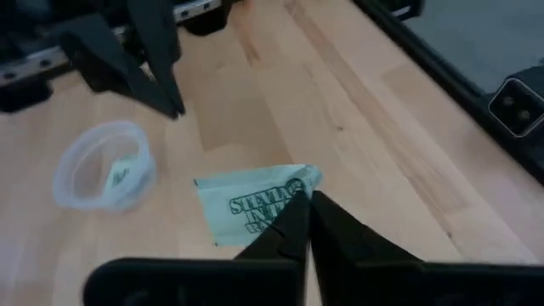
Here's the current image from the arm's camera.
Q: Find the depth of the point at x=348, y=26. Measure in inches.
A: 15.5 in
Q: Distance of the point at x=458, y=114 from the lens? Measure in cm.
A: 28.6 cm
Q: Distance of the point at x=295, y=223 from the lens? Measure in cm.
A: 7.5 cm
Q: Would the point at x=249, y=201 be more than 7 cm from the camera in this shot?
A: yes
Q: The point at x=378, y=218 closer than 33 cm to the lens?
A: yes
